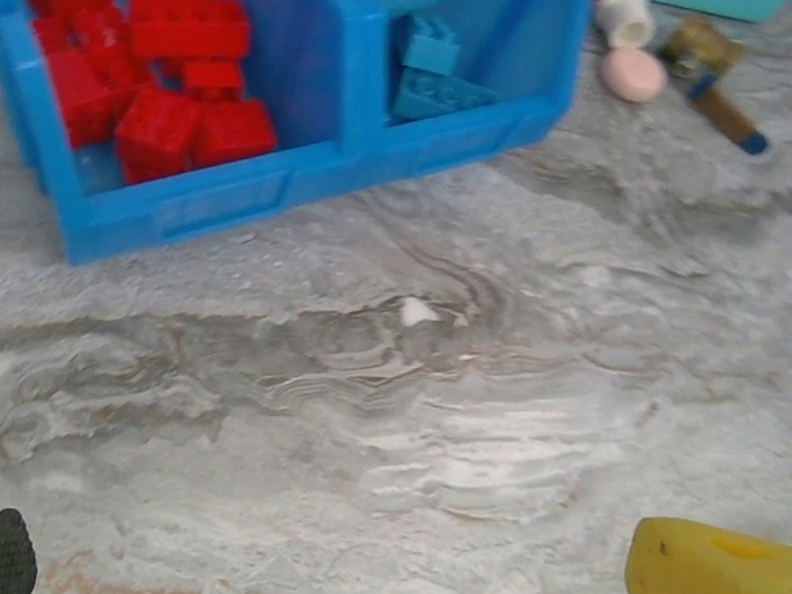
Input: I'm curious how wide the pink disc is.
Output: ~5.0 centimetres
Input: Measure the white fitting at (624, 17) to the pink disc at (635, 75), straight line.
Output: ~5.0 centimetres
Input: Can you tell how far the white fitting is from the camera?
Output: ~47.7 centimetres
